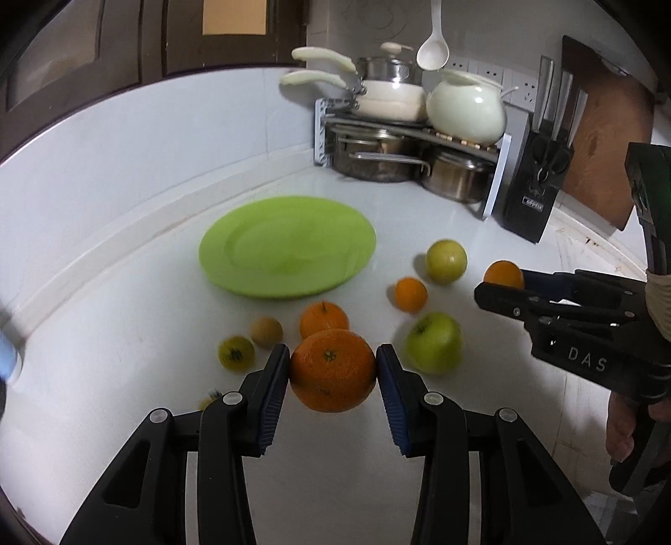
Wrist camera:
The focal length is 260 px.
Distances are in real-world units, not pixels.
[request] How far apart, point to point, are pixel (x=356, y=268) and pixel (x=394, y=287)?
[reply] 4.7 cm
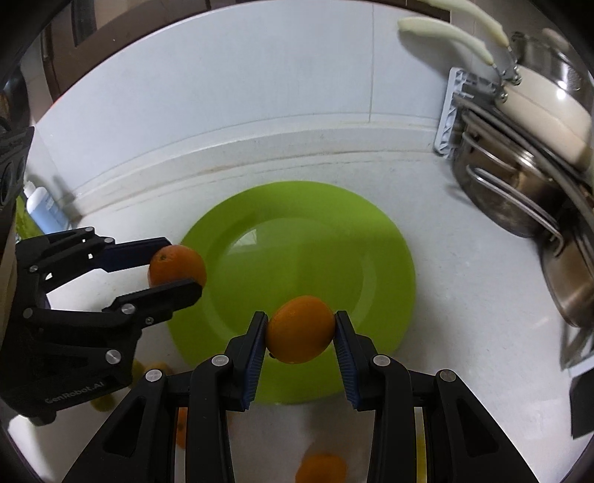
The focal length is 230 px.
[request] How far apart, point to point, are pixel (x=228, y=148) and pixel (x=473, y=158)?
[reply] 34.1 cm
